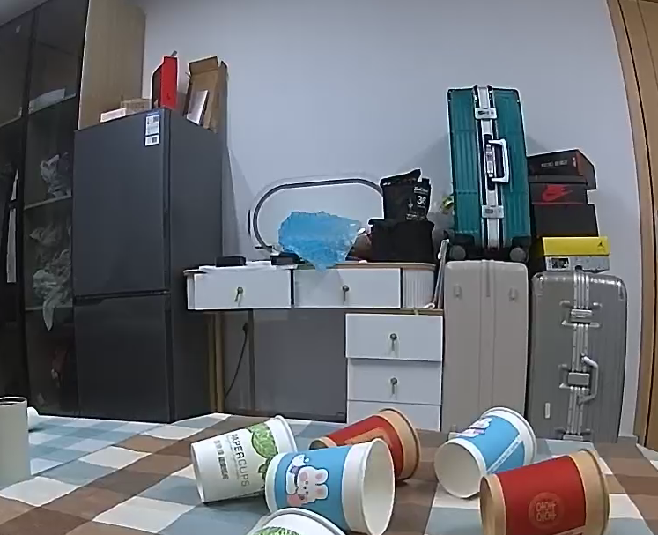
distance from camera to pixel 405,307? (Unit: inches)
About 75.5in.
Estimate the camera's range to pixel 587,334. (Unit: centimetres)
About 169.0cm.
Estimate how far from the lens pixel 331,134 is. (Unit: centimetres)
About 249.9cm.
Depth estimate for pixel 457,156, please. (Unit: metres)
About 1.953m.
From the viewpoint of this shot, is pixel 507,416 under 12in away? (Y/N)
N.
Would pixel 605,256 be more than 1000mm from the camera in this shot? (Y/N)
Y.
